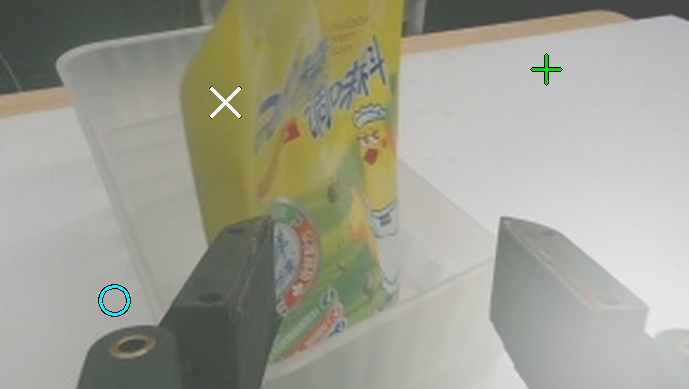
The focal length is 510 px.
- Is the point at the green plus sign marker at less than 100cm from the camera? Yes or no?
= Yes
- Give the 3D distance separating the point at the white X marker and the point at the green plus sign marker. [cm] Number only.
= 44.7
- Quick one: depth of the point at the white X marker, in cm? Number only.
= 13.1
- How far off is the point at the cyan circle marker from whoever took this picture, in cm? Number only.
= 25.5
